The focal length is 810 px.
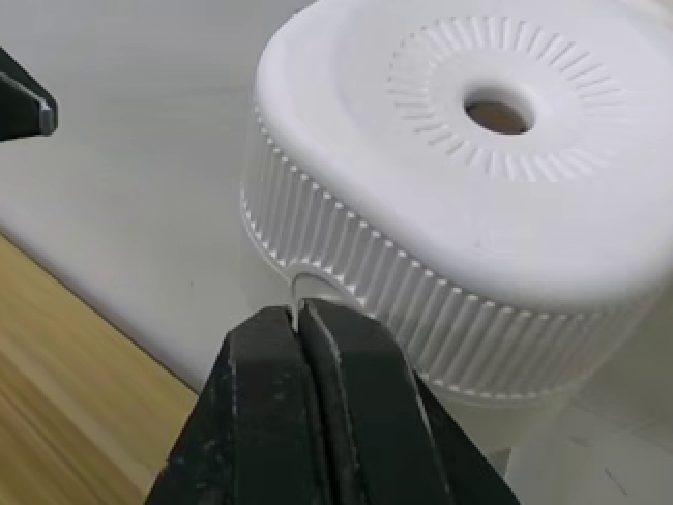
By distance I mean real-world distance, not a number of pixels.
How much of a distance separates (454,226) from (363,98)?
0.079 feet

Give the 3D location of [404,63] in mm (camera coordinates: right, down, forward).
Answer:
(9, -27, 117)

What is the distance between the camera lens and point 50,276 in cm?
49.3

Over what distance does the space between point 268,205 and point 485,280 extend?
33mm

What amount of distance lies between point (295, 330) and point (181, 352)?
36.9 centimetres

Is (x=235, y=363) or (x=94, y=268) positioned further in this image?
(x=94, y=268)

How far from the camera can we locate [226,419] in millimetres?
70

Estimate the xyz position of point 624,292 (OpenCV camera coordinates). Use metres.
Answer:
(0.032, 0.005, 0.097)

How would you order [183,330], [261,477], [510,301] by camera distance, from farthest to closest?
1. [183,330]
2. [510,301]
3. [261,477]

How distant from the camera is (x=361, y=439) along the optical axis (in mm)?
69

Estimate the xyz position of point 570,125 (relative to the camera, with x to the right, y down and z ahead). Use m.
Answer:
(0.032, -0.018, 0.116)

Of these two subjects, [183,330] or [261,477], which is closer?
[261,477]

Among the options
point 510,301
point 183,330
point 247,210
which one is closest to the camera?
point 510,301

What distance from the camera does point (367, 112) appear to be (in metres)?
0.11

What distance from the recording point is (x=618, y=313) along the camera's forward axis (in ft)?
0.33

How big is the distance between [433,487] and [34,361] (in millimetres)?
406

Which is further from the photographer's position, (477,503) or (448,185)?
(448,185)

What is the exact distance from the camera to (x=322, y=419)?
0.07 metres

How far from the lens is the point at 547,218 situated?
0.10 metres

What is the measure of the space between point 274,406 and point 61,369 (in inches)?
15.17

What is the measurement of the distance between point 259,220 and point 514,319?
0.125ft

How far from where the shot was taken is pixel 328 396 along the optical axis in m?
0.07

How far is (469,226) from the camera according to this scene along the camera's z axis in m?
0.10
